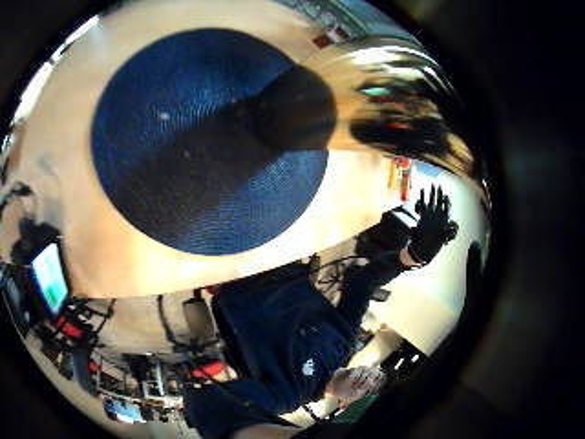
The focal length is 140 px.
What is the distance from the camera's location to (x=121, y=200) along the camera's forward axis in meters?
0.164

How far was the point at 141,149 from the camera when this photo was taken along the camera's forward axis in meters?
0.158
